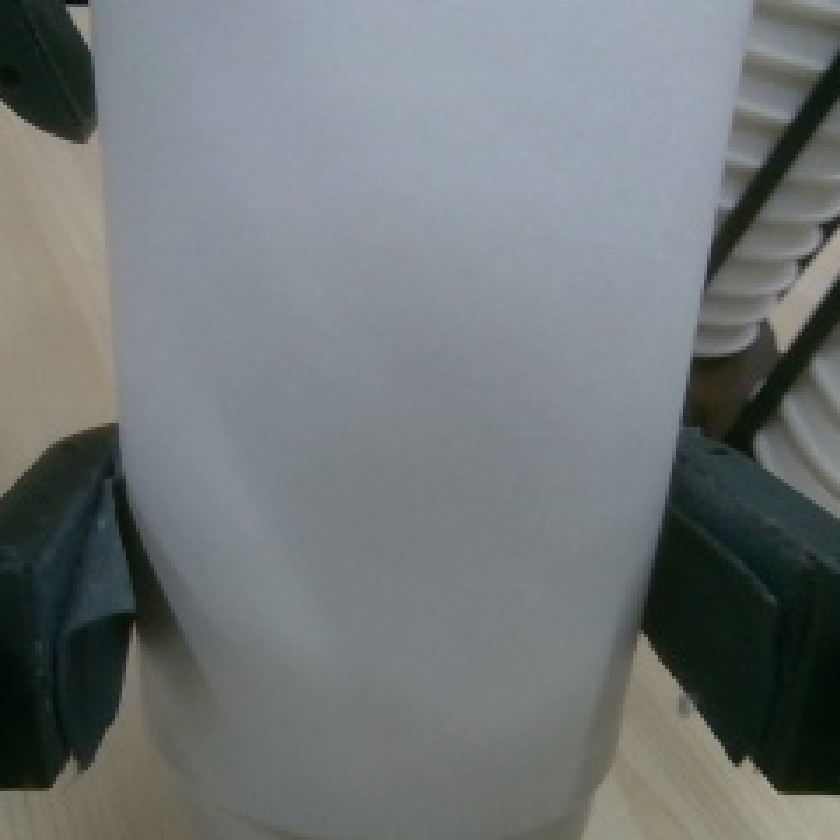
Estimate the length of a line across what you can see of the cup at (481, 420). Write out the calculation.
Real size ≈ 5.2 cm
Endpoints: (120, 420), (677, 420)
Size in pixels = 677 − 120 = 557 px
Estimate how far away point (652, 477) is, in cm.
7.0
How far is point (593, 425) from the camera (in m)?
0.063
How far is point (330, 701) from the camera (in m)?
0.070
